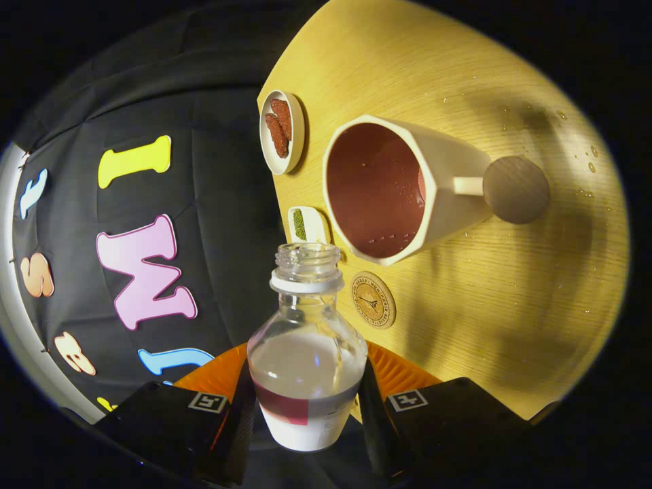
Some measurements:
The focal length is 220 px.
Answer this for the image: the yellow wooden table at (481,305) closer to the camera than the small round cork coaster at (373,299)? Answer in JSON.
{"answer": true}
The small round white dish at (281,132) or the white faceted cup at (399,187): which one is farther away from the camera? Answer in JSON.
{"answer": "small round white dish"}
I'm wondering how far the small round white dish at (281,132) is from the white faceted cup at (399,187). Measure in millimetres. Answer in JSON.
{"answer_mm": 355}
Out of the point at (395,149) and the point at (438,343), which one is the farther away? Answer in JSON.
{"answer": "point at (438,343)"}
